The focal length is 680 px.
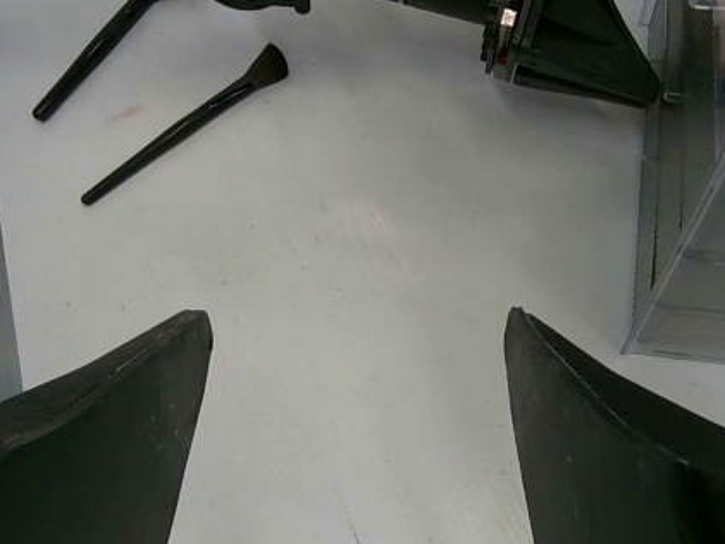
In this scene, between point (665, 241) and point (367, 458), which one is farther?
point (367, 458)

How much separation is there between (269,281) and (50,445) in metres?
0.338

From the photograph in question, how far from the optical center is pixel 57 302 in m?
0.436

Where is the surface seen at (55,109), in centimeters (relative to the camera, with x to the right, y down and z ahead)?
(-23.3, -12.4, 51.5)

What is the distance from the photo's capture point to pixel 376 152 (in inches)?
17.74

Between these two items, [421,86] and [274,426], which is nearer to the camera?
[274,426]

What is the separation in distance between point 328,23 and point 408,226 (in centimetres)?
19.5

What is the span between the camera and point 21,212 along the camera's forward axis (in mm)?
476

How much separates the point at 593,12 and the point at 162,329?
0.320 meters

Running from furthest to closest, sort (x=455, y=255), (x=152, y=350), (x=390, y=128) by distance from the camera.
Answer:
1. (x=390, y=128)
2. (x=455, y=255)
3. (x=152, y=350)

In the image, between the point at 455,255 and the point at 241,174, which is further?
the point at 241,174

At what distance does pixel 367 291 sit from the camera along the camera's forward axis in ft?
1.327

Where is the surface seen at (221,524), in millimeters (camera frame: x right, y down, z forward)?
(-73, 131, 356)

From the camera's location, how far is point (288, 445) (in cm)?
37.0

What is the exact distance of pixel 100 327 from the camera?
422mm

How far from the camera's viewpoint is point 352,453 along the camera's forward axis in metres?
0.362

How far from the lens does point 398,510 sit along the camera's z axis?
34.5 cm

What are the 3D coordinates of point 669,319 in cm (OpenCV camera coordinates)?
(14.7, 2.3, 31.9)

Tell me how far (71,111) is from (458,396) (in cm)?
36.4

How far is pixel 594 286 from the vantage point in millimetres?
382

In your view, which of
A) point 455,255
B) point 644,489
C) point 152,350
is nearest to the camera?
point 644,489

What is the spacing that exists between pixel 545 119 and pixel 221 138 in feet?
0.734

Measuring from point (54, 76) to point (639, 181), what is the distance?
44.5 centimetres
